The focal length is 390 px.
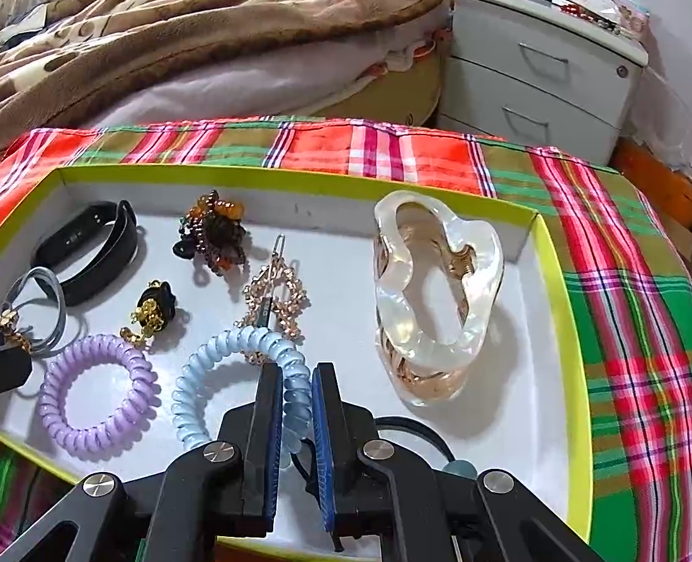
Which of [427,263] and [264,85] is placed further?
[264,85]

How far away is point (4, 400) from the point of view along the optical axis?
118mm

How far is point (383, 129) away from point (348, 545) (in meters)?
0.244

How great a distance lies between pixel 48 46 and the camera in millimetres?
618

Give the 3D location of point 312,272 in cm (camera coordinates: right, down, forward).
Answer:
(-1.5, -0.4, 17.7)

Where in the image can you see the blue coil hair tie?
[233, 379]

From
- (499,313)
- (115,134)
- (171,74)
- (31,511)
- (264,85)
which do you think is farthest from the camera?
(264,85)

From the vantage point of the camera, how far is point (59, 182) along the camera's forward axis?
0.186m

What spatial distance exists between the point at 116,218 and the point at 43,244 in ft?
0.155

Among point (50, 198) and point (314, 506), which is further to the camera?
point (50, 198)

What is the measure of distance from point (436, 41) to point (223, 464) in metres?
0.877

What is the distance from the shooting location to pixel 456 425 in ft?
0.444

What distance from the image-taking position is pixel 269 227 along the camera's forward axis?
0.636 ft

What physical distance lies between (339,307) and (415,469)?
0.325 feet

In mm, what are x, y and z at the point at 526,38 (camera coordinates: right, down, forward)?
(353, -442, 560)

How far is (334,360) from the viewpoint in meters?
0.149

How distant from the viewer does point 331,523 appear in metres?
0.065

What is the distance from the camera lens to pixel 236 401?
0.135 metres
